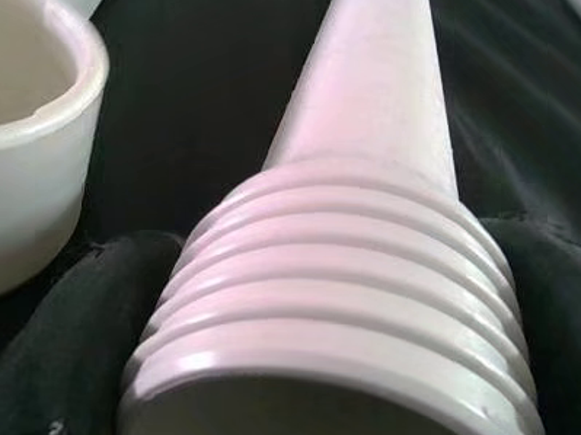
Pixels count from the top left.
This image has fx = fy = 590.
Q: is the spot at pixel x=318, y=352 further away than 85 mm from cam
Format: JSON
A: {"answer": false}
Q: Tell me how far into the scene the spot at pixel x=383, y=274 sits, measured from the camera. Answer in millimetres. Format: JSON
A: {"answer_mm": 63}
Q: The spot at pixel x=536, y=338 — depth? Answer in millimetres. Format: JSON
A: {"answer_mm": 71}
